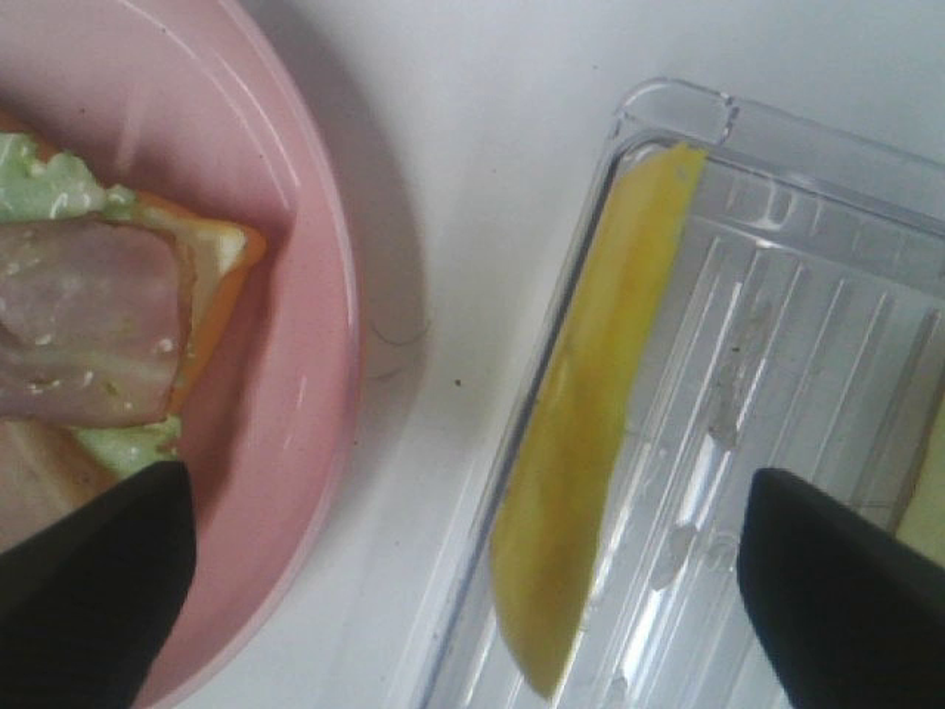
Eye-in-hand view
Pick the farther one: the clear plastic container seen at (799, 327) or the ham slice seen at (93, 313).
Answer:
clear plastic container
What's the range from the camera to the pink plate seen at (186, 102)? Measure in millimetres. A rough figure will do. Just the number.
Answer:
177
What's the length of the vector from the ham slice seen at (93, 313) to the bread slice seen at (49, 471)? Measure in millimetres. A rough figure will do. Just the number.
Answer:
36
